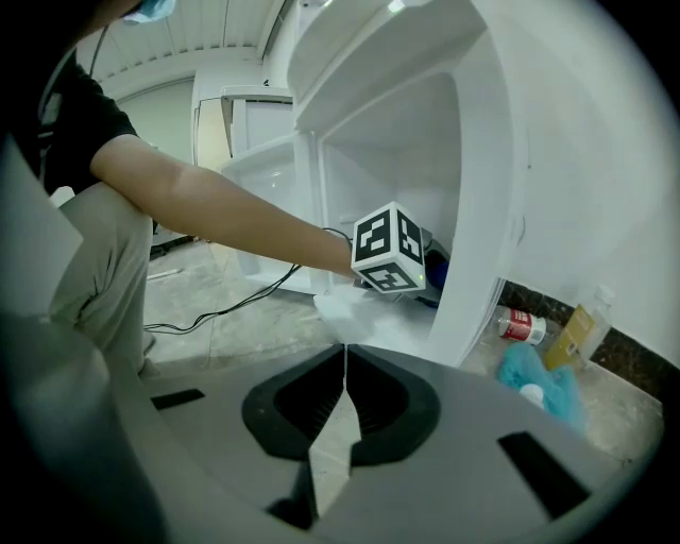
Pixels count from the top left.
Pixel (364, 174) lies at roughly 0.289 metres from the camera.
Taking depth into account, pixel (319, 200) and pixel (315, 169) are 0.058 metres apart.
The straight-line distance between pixel (234, 347) and pixel (217, 274) is 0.525 metres.
In this photo, of pixel (394, 233) and pixel (342, 183), the more distant one is pixel (342, 183).
Pixel (319, 200) has a depth from the camera of 0.286 metres.
Looking through the camera, pixel (234, 347) is about 0.288 metres away.
